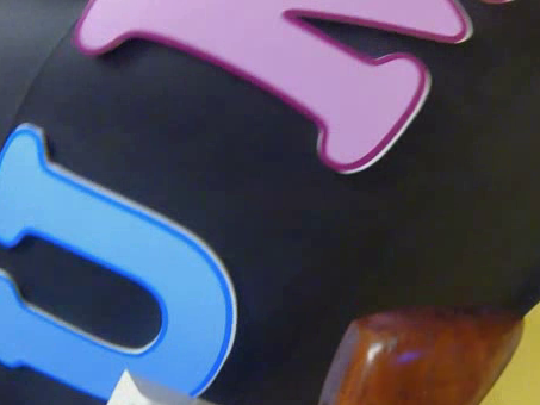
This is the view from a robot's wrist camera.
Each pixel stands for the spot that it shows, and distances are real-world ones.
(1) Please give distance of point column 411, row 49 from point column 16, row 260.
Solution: ~0.405 m.
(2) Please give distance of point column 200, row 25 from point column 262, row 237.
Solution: ~0.202 m.
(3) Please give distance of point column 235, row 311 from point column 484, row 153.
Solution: ~0.279 m.
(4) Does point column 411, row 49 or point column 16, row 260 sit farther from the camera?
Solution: Point column 16, row 260.
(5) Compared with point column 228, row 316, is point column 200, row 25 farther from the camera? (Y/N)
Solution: N.
